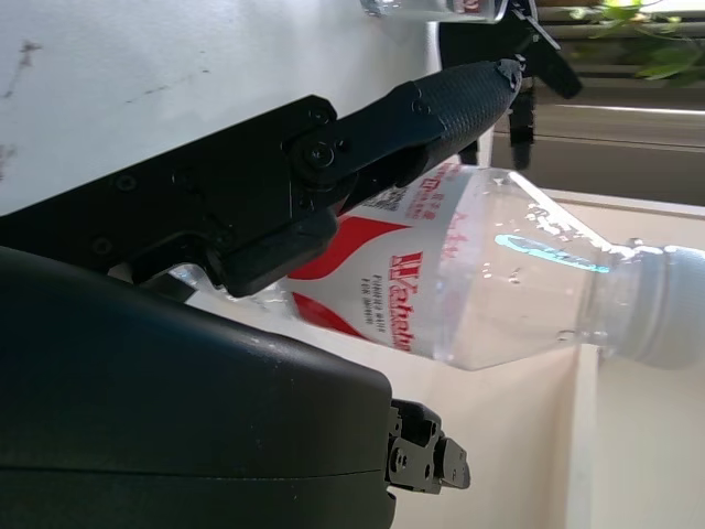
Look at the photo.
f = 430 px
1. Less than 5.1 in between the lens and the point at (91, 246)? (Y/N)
Y
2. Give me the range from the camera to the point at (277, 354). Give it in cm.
about 6.9 cm
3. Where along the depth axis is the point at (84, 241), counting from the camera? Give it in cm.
about 6.6 cm
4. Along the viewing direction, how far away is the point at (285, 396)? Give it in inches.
about 2.7 in
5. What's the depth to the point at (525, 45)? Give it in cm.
about 31.1 cm
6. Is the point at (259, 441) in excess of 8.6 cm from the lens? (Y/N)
N
